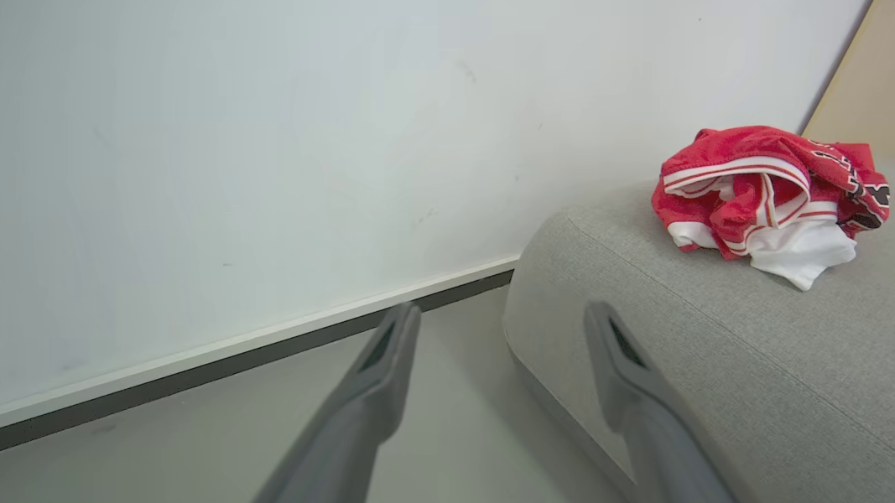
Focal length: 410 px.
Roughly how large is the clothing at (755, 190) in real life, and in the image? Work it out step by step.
True size: about 22.7 cm
Opposite edges: (665, 162), (871, 228)
Size in the image = sqrt((871 - 665)^2 + (228 - 162)^2) = 216 px
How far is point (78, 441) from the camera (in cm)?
51.3
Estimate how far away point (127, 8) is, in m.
0.355
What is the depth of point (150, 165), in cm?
43.3
